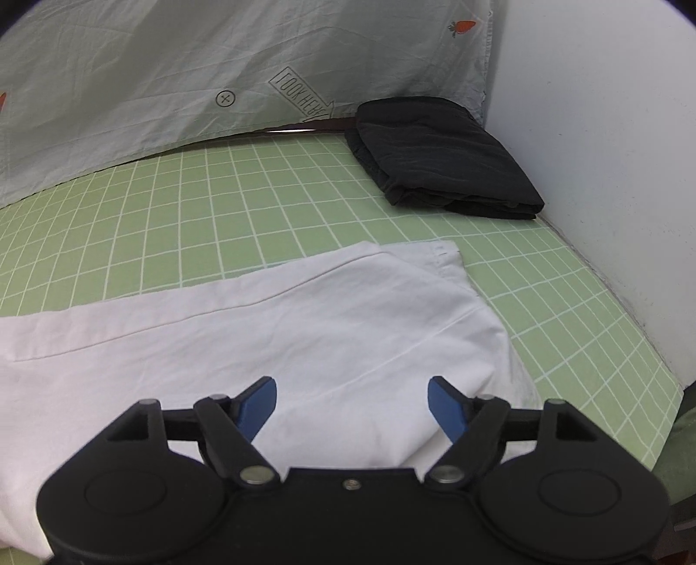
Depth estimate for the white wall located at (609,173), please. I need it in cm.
33.0 centimeters
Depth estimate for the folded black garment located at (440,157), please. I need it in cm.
40.1 centimeters
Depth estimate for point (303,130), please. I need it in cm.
50.3 centimeters
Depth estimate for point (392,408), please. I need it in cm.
19.3 centimeters
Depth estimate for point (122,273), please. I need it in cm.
24.1 centimeters
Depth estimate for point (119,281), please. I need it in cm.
23.5 centimeters
